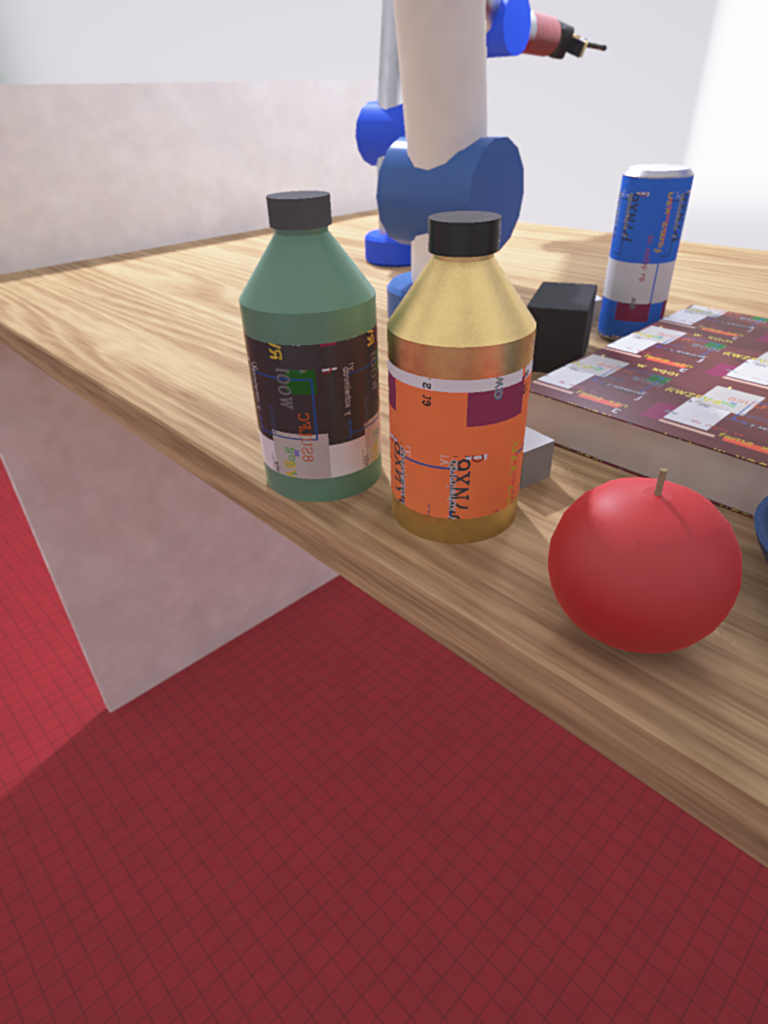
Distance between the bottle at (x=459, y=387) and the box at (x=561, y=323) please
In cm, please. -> 24.5
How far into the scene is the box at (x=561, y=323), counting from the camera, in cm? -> 46.8
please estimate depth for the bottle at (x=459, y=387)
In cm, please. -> 26.3
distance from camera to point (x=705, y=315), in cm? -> 50.5
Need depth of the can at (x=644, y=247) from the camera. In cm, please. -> 49.5
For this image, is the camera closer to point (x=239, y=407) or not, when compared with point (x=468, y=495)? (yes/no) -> no
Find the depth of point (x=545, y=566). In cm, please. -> 29.2
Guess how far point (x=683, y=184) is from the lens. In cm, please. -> 47.1
